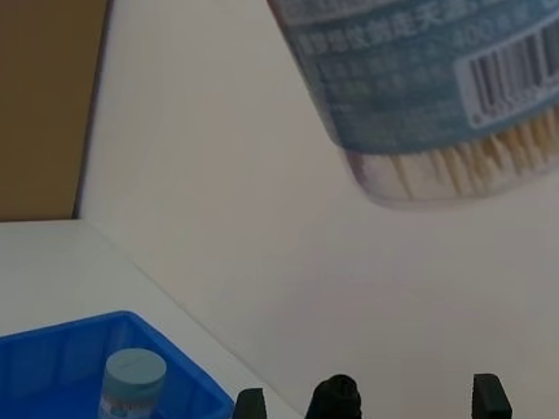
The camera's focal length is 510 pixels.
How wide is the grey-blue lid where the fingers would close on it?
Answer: around 1.9 inches
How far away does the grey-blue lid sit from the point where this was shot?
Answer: around 16.9 inches
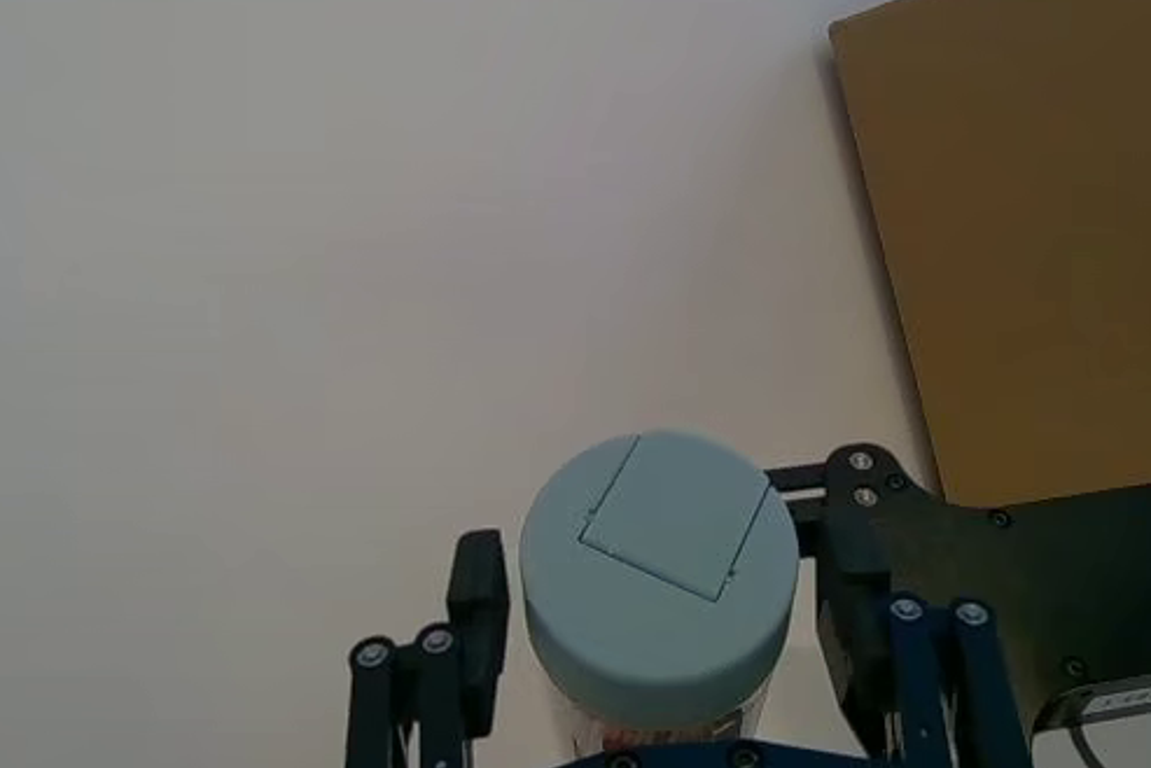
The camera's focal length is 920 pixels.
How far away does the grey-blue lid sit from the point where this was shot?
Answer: around 6.8 inches
